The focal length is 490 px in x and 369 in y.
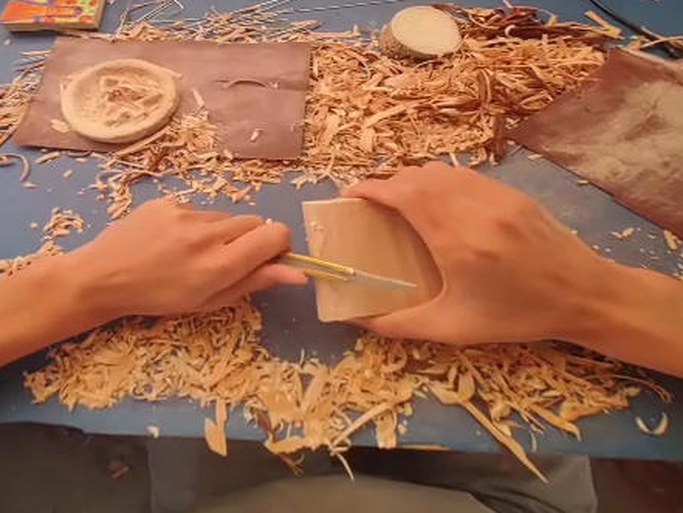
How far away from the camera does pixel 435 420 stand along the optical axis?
12.43 inches

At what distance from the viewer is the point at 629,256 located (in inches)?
13.80

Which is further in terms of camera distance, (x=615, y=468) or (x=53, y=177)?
(x=615, y=468)

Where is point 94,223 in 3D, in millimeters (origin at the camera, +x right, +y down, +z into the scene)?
(-170, -26, 322)

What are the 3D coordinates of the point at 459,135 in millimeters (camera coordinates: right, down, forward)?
(83, -112, 350)

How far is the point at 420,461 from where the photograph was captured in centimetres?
59.7

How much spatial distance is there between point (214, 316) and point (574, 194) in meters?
0.253

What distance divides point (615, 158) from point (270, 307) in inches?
10.15

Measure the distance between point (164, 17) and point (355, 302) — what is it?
0.350m

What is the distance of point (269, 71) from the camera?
13.41 inches

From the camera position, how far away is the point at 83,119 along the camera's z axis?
1.051 feet

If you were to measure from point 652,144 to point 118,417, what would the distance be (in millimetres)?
392

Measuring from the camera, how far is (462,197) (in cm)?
25.8

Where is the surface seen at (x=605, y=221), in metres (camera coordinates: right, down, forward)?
(0.161, -0.035, 0.353)

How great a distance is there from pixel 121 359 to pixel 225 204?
0.451 feet

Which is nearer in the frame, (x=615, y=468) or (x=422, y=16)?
(x=422, y=16)

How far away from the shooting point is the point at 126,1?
362mm

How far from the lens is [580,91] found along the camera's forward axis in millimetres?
352

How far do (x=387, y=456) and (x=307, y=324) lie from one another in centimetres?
36.1

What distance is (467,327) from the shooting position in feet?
0.935
